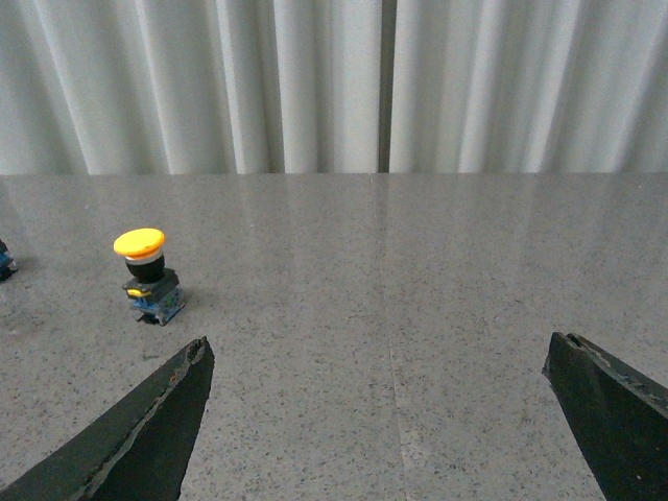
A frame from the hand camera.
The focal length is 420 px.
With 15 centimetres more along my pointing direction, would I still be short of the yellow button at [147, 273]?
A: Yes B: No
A: Yes
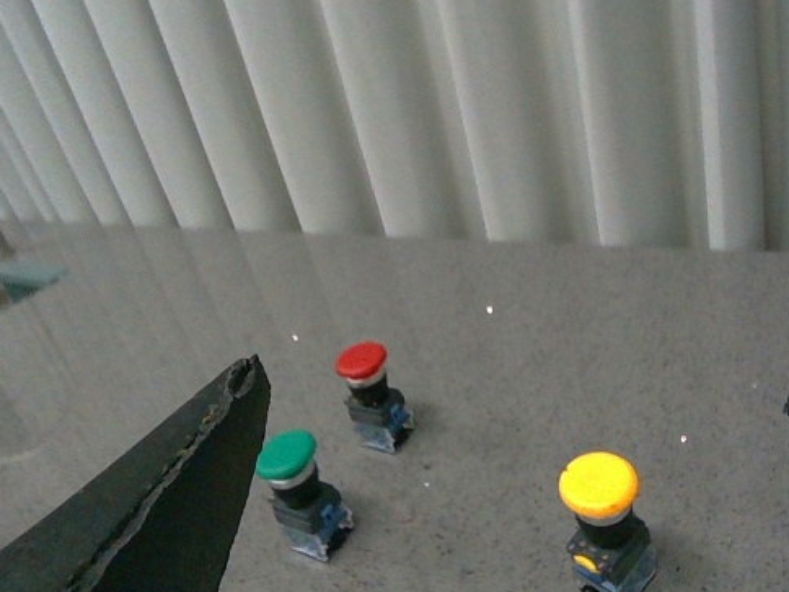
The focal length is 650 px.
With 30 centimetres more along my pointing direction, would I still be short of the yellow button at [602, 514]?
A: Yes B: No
B: No
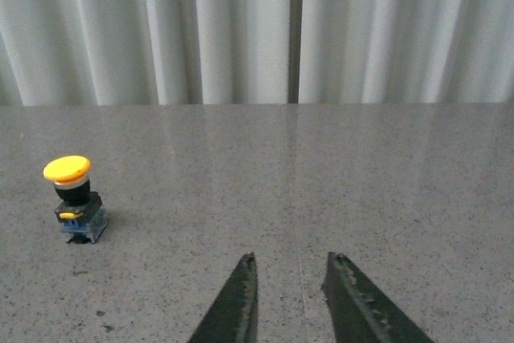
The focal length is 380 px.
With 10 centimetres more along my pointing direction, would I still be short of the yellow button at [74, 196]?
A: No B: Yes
B: Yes
